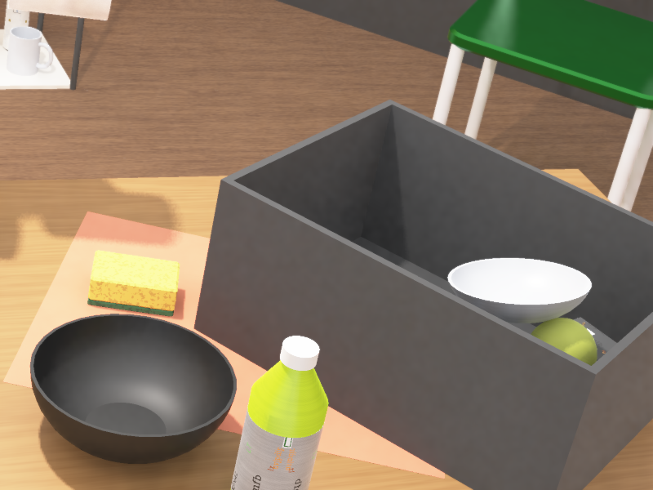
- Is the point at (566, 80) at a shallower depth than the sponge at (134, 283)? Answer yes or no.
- No
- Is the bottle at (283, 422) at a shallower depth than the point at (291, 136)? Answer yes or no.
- Yes
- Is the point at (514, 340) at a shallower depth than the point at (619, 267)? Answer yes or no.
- Yes
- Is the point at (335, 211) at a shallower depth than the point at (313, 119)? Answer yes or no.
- Yes
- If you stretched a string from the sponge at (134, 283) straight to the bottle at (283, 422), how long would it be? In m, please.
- 0.34 m
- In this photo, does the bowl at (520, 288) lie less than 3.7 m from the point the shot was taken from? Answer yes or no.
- Yes
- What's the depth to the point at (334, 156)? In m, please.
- 1.63 m
